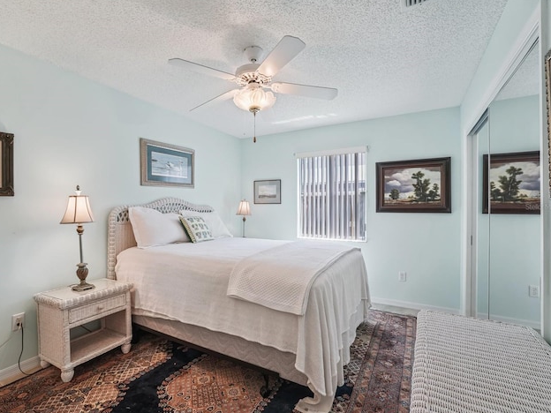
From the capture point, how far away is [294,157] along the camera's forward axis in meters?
4.34

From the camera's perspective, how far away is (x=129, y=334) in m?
2.42

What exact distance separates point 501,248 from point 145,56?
298cm

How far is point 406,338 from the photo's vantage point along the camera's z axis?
2.65 meters

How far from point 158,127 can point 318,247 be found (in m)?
2.43

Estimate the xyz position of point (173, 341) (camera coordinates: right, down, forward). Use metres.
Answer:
(-0.98, 1.30, 2.56)

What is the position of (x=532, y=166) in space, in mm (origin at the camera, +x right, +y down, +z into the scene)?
(1197, -187, 1237)

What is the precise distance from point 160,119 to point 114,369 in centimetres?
268

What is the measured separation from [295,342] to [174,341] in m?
1.40

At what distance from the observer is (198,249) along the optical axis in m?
2.65

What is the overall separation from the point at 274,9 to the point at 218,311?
2.09 metres

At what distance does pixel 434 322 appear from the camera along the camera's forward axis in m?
1.16

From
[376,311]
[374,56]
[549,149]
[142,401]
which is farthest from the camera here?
[376,311]

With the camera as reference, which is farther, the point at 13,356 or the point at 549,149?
the point at 13,356

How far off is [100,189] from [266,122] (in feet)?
7.51

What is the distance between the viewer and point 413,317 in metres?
3.18

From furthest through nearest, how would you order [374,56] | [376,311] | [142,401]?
[376,311] → [374,56] → [142,401]

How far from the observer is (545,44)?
3.40 ft

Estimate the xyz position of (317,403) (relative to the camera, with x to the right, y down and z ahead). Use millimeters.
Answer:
(265, 1249, 1682)

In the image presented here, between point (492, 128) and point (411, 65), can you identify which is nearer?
point (492, 128)

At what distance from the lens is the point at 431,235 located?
11.1 ft

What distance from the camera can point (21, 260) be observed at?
2.15 m

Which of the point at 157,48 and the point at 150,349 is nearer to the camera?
the point at 157,48
